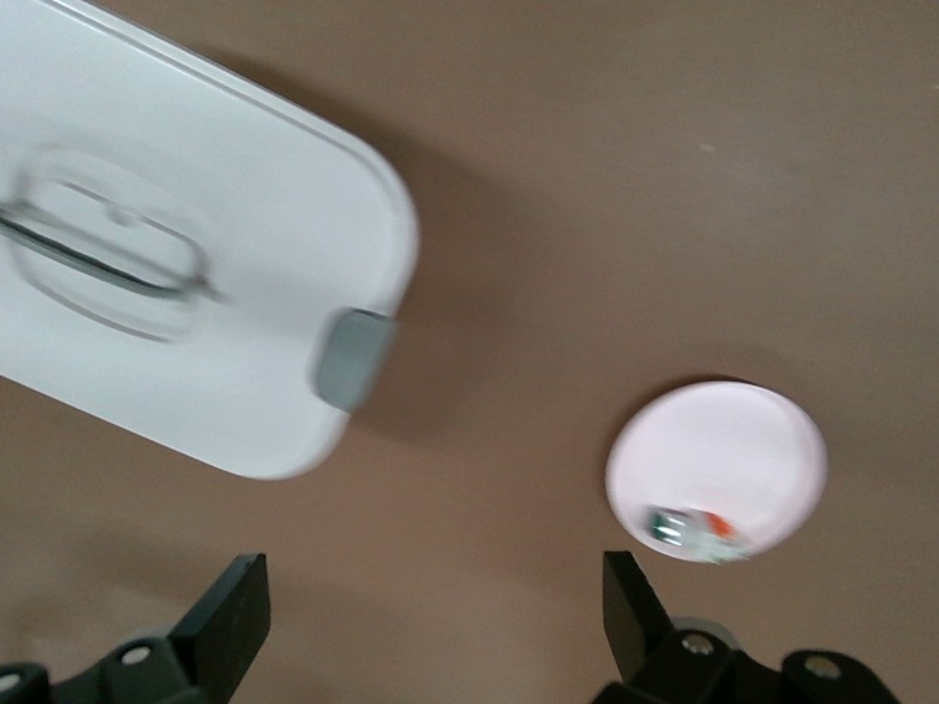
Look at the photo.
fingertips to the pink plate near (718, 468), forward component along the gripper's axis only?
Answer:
13.8 inches
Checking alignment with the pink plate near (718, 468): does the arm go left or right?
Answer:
right
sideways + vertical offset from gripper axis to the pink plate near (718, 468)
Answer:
right by 9.5 inches, down by 3.5 inches
